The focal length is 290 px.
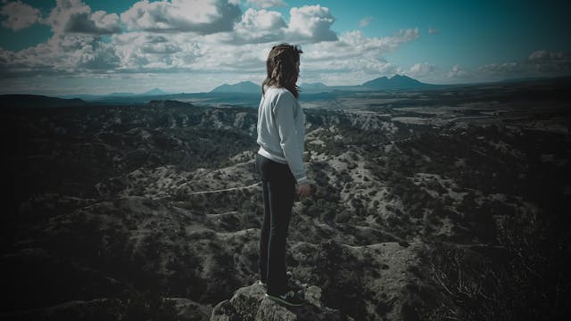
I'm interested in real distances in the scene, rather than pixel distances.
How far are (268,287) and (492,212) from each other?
45301mm

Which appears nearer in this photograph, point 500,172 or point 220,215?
point 220,215

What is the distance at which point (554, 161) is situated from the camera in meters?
63.2

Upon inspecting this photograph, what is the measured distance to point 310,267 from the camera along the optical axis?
1248 cm

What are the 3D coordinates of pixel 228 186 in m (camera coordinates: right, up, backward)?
(-11.54, -5.36, -58.97)

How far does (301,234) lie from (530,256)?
2430cm

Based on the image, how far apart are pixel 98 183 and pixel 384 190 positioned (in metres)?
63.3

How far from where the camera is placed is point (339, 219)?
4403cm

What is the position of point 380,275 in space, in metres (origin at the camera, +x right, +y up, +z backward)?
(4.54, -5.51, -13.81)

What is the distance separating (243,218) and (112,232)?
15540mm

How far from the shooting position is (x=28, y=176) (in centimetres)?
6500

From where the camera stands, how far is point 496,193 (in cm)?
4503

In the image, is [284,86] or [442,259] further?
[442,259]

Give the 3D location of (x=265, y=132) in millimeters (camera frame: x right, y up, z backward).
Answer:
(-307, 429, -4422)

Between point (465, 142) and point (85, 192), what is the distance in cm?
8882

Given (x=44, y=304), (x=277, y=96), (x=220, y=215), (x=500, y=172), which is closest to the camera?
(x=277, y=96)

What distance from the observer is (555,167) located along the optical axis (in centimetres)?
6019

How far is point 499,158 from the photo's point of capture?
217 feet

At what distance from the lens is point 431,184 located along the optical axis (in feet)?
157

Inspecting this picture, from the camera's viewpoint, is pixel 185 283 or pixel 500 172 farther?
pixel 500 172

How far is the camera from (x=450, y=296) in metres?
8.31

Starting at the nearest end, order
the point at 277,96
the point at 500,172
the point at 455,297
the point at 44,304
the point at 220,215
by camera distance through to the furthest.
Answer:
the point at 277,96 < the point at 455,297 < the point at 44,304 < the point at 220,215 < the point at 500,172

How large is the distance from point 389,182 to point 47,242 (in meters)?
47.2
